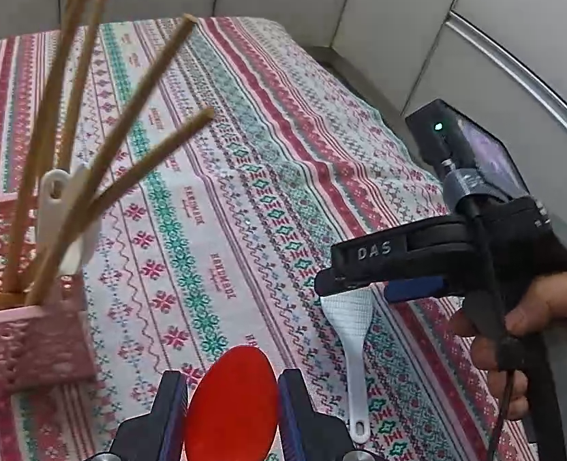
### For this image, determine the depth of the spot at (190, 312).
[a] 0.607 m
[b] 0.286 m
b

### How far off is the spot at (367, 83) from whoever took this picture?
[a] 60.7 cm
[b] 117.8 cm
b

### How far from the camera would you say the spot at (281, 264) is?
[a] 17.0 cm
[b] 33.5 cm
b

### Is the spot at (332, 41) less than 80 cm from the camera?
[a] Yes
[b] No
b

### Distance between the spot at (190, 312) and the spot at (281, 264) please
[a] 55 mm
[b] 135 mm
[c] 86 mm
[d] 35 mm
c

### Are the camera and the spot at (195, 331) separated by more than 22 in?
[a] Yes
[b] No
b

